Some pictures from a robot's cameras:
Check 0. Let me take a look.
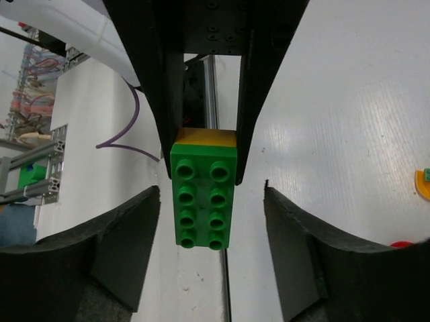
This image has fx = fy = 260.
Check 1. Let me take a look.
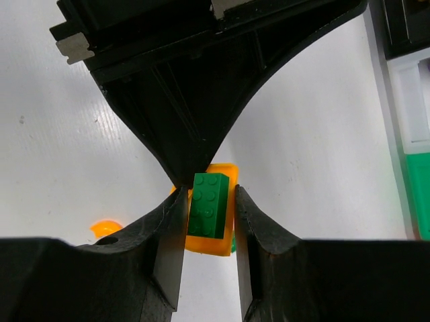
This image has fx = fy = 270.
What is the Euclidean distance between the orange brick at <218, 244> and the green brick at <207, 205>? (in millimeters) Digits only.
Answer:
21
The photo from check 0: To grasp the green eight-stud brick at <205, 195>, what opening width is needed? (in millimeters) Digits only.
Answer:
30
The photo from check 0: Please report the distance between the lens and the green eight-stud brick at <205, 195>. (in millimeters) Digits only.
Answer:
131
